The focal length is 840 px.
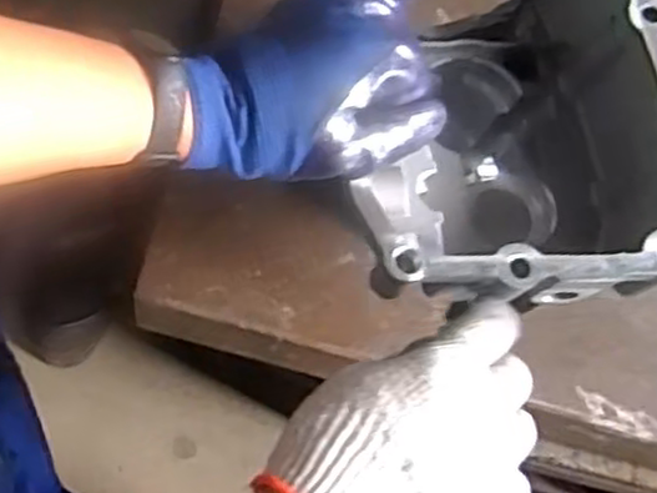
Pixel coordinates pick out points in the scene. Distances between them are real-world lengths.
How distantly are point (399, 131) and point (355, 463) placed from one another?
0.536 feet

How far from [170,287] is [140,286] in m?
0.022

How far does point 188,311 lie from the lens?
23.52 inches

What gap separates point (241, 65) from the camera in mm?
408

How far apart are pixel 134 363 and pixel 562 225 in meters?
0.591

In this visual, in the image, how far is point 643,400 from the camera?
2.094 feet

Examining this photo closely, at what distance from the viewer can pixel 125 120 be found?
1.196 ft

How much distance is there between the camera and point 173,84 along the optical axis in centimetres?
37.7

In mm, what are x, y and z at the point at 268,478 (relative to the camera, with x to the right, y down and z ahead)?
(-26, 95, 352)

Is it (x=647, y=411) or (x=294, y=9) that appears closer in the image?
(x=294, y=9)

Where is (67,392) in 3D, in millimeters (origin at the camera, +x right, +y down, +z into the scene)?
(-303, 168, 948)

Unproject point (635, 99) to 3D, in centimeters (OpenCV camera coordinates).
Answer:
(16.5, -8.2, 49.6)

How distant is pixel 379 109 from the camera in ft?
1.368

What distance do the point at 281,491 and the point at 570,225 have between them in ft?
0.854

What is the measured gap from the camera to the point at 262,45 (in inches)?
16.38

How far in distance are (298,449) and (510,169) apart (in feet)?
0.850

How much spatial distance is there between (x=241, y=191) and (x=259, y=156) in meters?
0.212

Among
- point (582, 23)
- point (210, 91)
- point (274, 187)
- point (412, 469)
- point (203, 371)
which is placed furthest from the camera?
point (203, 371)

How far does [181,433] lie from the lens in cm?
95.4

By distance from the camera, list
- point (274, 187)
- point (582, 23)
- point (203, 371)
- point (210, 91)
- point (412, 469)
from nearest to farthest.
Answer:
point (412, 469) → point (210, 91) → point (582, 23) → point (274, 187) → point (203, 371)

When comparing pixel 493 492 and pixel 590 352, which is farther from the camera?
pixel 590 352

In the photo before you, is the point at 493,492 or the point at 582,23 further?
the point at 582,23

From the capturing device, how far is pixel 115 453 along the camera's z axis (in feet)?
3.091
